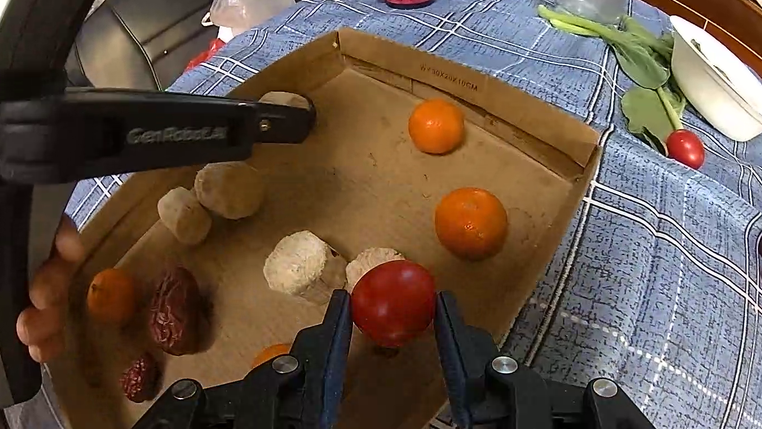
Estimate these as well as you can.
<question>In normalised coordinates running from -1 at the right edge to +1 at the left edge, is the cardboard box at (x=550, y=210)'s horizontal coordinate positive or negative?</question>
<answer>negative</answer>
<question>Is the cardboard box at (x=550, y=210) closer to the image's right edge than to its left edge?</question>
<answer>yes</answer>
